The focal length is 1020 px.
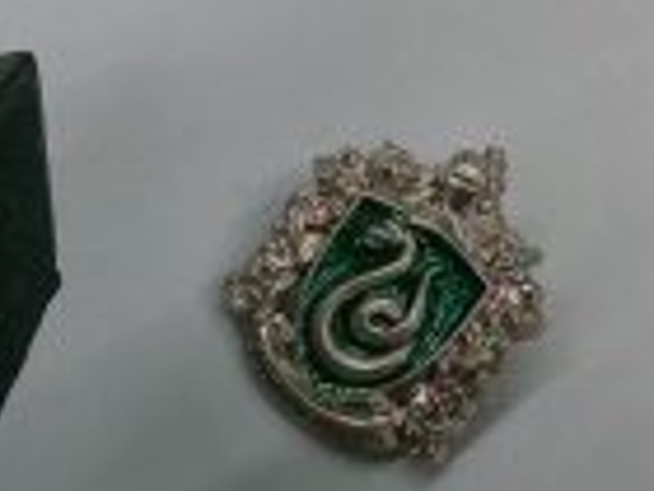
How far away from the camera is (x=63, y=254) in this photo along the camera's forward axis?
5.18 inches

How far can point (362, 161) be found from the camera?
128 mm

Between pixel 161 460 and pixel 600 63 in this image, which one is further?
pixel 600 63

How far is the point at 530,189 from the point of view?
0.141 m

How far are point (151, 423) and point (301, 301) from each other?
2.3cm

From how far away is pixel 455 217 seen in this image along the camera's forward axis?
0.126 metres

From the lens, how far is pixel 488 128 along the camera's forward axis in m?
0.143

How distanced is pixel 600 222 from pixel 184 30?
6.4cm

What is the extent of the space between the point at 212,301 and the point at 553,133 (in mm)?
54

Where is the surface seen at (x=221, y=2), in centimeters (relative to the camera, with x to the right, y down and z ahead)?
(-1.5, -3.6, 14.6)

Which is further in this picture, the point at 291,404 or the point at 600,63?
the point at 600,63

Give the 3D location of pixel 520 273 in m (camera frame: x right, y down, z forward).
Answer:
(0.024, 0.003, 0.125)

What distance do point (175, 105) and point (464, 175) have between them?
0.042 m

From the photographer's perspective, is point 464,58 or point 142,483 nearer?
point 142,483

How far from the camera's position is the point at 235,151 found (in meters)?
0.139

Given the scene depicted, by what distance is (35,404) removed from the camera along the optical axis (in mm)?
125

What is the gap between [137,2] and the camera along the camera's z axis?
145mm

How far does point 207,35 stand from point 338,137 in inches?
0.96

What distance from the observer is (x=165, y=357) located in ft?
0.422

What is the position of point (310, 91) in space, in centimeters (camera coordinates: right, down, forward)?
(-0.2, -2.2, 14.3)

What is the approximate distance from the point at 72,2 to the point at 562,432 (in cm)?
9.0
